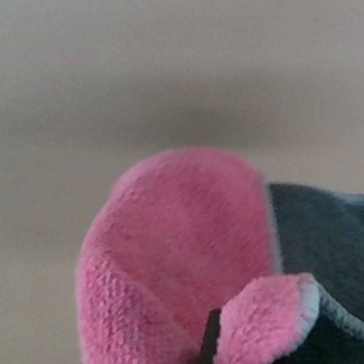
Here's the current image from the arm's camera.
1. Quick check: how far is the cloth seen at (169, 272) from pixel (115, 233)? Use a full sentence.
Taking depth into account, the cloth seen at (169, 272) and pixel (115, 233) are 2cm apart.
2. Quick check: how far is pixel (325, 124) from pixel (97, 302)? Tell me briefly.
Taking depth into account, pixel (325, 124) and pixel (97, 302) are 39cm apart.
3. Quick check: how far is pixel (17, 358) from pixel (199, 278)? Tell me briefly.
Taking depth into account, pixel (17, 358) and pixel (199, 278) are 60cm apart.
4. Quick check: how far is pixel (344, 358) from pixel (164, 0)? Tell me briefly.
Taking depth into account, pixel (344, 358) and pixel (164, 0) are 41cm apart.
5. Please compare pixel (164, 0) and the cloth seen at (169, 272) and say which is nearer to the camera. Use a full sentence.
Looking at pixel (164, 0) and the cloth seen at (169, 272), what sits nearer the lens is the cloth seen at (169, 272).
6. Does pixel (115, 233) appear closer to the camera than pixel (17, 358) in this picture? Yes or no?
yes
